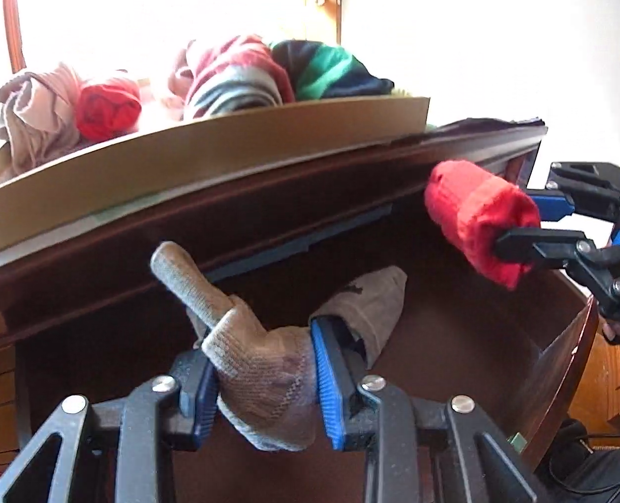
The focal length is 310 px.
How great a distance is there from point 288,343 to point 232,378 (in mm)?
23

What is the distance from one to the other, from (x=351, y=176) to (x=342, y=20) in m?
0.977

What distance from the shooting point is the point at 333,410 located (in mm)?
76

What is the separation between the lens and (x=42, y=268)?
0.089m

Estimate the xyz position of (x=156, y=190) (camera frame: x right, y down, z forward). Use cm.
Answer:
(-6.5, -2.6, 11.6)

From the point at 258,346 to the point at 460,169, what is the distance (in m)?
0.163

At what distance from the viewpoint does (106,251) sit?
0.344ft

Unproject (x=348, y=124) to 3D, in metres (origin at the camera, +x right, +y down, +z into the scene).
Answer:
(0.022, -0.067, 0.152)

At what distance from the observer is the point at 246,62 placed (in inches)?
4.63

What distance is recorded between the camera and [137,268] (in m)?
0.119

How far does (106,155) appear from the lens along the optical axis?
93 millimetres

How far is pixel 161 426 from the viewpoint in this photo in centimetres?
5.7

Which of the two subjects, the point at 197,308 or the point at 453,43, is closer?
the point at 197,308

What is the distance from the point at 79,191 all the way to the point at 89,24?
3.881ft

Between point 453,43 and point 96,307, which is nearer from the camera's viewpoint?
point 96,307

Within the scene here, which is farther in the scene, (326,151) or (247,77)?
(326,151)

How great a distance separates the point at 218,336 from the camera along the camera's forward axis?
0.086 m
